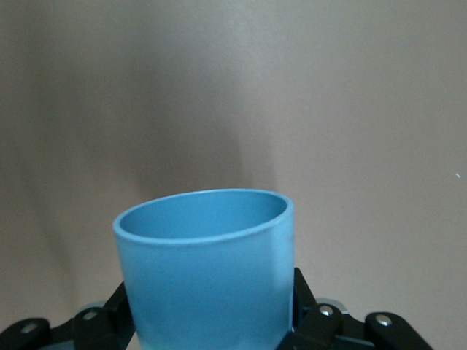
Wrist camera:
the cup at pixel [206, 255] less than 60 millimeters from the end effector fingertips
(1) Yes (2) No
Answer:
(2) No
